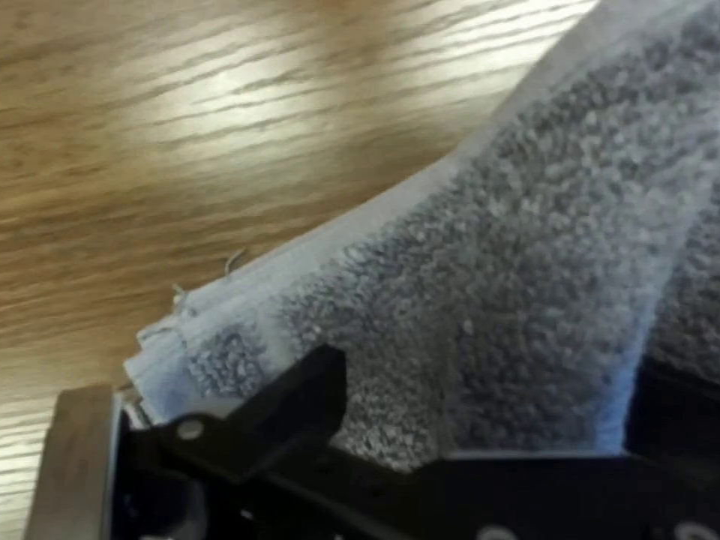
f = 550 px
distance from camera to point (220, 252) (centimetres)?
Estimated at 15.4 centimetres.

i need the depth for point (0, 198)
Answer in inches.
The depth is 6.4 inches.

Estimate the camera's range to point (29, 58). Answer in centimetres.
Around 15.7 centimetres.

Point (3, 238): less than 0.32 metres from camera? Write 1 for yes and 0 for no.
1

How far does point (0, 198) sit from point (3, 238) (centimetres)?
It's about 1.2 centimetres.

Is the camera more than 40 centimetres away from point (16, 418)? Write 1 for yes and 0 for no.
0

